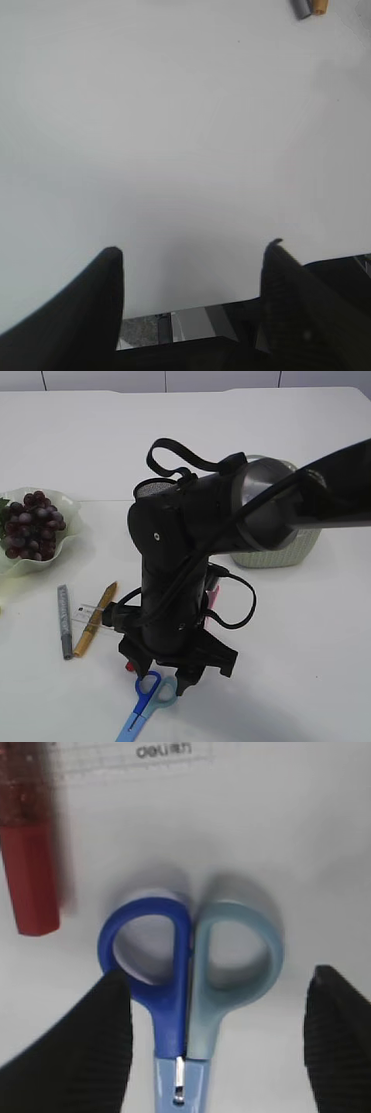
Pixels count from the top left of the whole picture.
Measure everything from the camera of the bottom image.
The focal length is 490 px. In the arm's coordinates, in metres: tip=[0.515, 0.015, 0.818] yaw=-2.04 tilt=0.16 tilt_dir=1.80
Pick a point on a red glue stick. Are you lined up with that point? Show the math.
Red glue stick: at (18, 827)
Going straight down, the gripper lands at: (223, 926)
Gap right in the picture ≈ -0.051 m
Gap up in the picture ≈ 0.031 m
Picture right, in the arm's axes = (cos(yaw), sin(yaw)) = (cos(-2.04), sin(-2.04)) = (-0.452, -0.892)
Picture up, in the arm's axes = (-sin(yaw), cos(yaw)) = (0.892, -0.452)
Move = gap right × picture right + gap up × picture up = -0.051 × (-0.452, -0.892) + 0.031 × (0.892, -0.452) = (0.051, 0.031) m
Goal = tip + move = (0.515, 0.015) + (0.051, 0.031) = (0.566, 0.046) m
Distance to move = √(0.051² + 0.031²) = 0.060 m
Lined up (within 0.02 m)? 0.060 ≥ 0.02, so no
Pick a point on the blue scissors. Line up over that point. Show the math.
Blue scissors: at (188, 978)
Going straight down, the gripper lands at: (223, 926)
Gap right in the picture ≈ -0.010 m
Gap up in the picture ≈ -0.017 m
Picture right, in the arm's axes = (cos(yaw), sin(yaw)) = (cos(-2.04), sin(-2.04)) = (-0.452, -0.892)
Picture up, in the arm's axes = (-sin(yaw), cos(yaw)) = (0.892, -0.452)
Move = gap right × picture right + gap up × picture up = -0.010 × (-0.452, -0.892) + (-0.017) × (0.892, -0.452) = (-0.011, 0.017) m
Goal = tip + move = (0.515, 0.015) + (-0.011, 0.017) = (0.504, 0.032) m
Distance to move = √((-0.011)² + 0.017²) = 0.02025 m
Lined up before moving (within 0.02 m)? 0.02025 ≥ 0.02, so no
